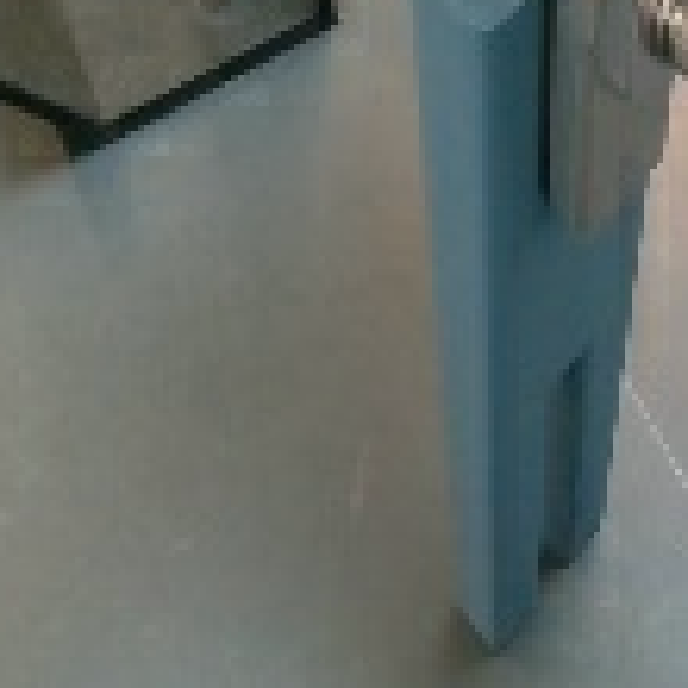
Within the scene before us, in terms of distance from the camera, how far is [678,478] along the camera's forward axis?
9.75 inches

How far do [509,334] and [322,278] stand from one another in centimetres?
12.5

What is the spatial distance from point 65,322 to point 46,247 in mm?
22

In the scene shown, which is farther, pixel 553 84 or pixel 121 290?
pixel 121 290

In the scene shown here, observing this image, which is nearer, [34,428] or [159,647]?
[159,647]

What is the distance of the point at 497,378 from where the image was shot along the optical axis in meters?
0.169

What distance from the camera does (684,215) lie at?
0.918ft

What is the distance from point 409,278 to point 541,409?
9.8 centimetres

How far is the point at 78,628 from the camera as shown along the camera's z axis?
0.250 m

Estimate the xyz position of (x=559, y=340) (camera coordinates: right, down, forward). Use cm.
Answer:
(4.0, 0.0, 17.7)

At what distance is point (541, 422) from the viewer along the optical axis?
0.622 feet

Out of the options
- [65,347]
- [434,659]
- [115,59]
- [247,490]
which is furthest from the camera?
[115,59]

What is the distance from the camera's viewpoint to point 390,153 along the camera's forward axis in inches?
11.78

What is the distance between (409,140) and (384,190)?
16 millimetres

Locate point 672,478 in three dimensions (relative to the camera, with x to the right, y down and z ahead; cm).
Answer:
(8.6, 2.7, 24.8)

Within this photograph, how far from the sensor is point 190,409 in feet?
0.887

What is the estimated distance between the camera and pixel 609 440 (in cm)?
22.4

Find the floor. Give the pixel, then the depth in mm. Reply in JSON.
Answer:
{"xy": [322, 384], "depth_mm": 270}
